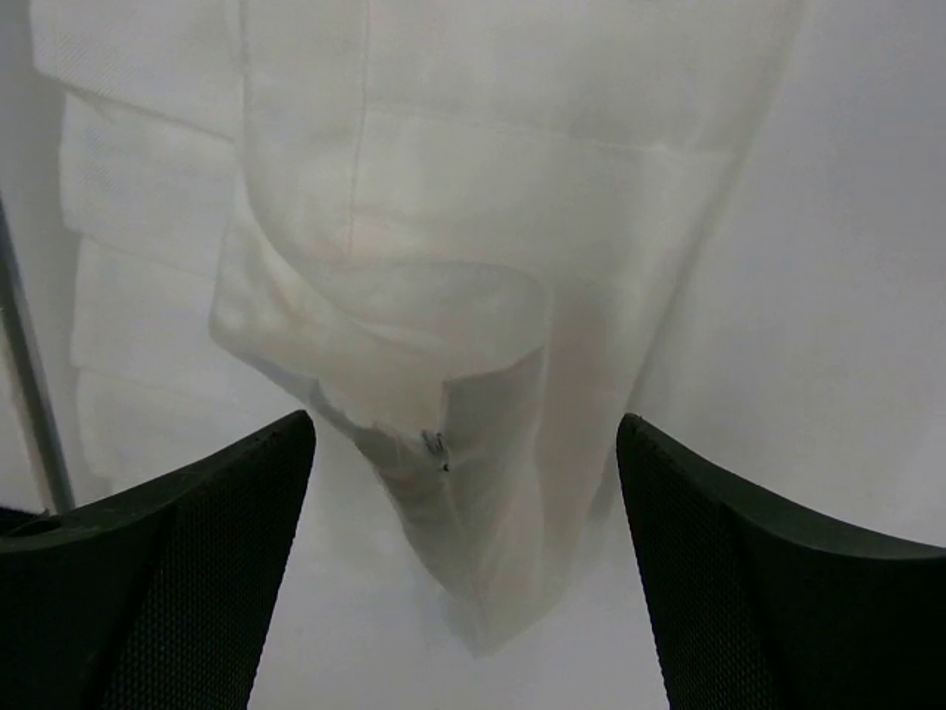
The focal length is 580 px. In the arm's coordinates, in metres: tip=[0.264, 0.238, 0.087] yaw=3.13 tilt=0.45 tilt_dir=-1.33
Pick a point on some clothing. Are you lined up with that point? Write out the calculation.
Clothing: pixel (444, 222)
Where the gripper would land: (493, 326)
Gap right in the picture ~ -0.018 m
Gap up in the picture ~ 0.035 m
Picture right, in the arm's axes = (cos(yaw), sin(yaw)) = (cos(3.13), sin(3.13)) = (-1.000, 0.012)
Picture up, in the arm's axes = (-sin(yaw), cos(yaw)) = (-0.012, -1.000)
Move = gap right * picture right + gap up * picture up = -0.018 * (-1.000, 0.012) + 0.035 * (-0.012, -1.000) = (0.018, -0.035) m
Target = tip + move = (0.264, 0.238) + (0.018, -0.035) = (0.282, 0.203) m
Length of the move = sqrt(0.018**2 + (-0.035)**2) = 0.039 m
Lined up (within 0.02 m)? 0.039 >= 0.02, so no
